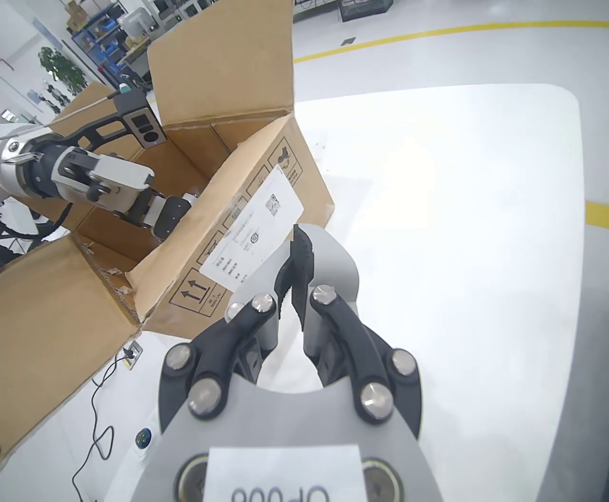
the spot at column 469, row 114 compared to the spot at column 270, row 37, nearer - the spot at column 270, row 37
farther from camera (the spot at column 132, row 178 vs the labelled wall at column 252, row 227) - the labelled wall at column 252, row 227
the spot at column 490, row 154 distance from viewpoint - 27.9 centimeters
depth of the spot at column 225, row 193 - 21.5 centimeters
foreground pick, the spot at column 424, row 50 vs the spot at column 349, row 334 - the spot at column 349, row 334
